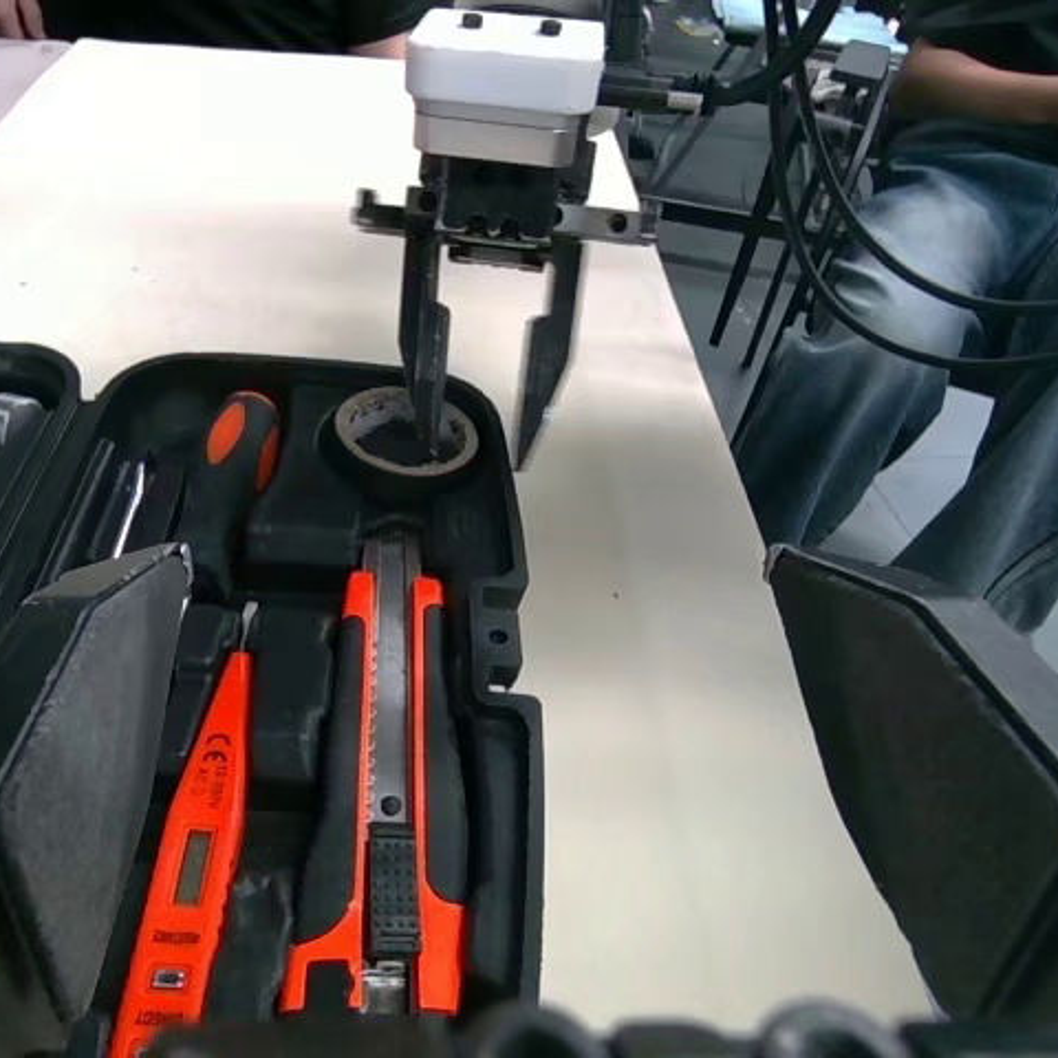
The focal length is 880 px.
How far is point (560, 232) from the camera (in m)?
0.253
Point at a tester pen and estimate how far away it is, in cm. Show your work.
Position in the image: (203, 818)
Edges: (166, 826), (239, 845)
Span in the image = √((239 - 166)² + (845 - 826)²) = 75 px
True span ≈ 1.7 cm
Depth = focal length · true span / span in the image = 880 · 1.7 / 75 = 19.9 cm
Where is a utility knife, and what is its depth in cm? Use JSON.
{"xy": [393, 752], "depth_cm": 21.6}
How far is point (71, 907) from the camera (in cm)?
6.8
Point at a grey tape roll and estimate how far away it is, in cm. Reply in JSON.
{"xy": [371, 430], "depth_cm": 30.5}
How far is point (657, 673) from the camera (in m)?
0.260
